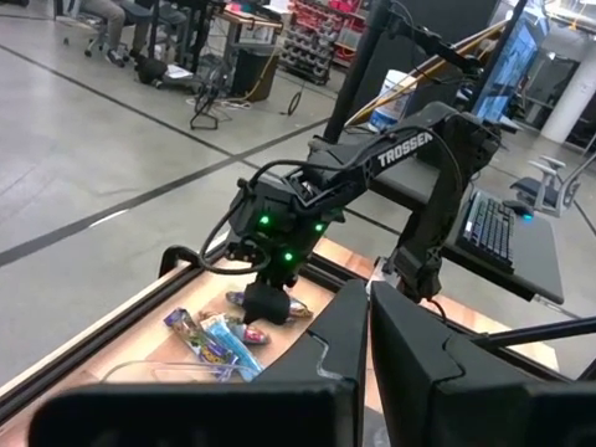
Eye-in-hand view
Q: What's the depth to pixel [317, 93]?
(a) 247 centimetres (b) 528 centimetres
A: b
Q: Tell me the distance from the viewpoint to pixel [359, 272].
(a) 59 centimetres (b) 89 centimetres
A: b
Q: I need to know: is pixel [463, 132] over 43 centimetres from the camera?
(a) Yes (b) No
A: a
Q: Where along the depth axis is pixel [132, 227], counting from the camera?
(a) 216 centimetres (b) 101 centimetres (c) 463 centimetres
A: a
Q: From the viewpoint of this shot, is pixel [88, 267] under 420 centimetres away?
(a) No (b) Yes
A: b
